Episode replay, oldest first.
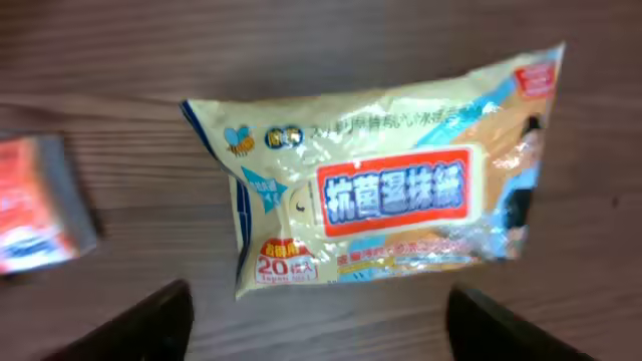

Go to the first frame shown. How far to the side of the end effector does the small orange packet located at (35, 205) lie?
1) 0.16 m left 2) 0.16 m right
1
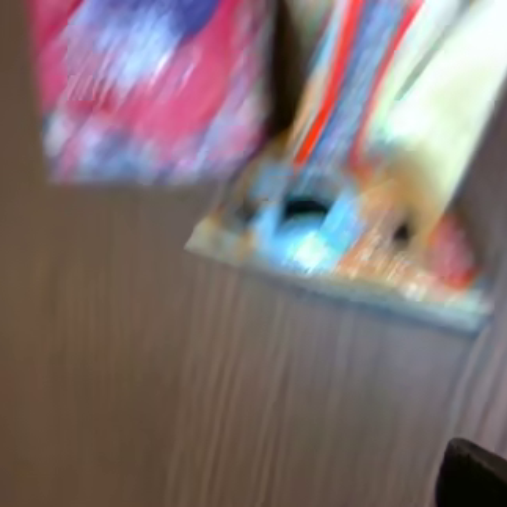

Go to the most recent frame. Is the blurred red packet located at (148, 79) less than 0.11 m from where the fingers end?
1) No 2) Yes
1
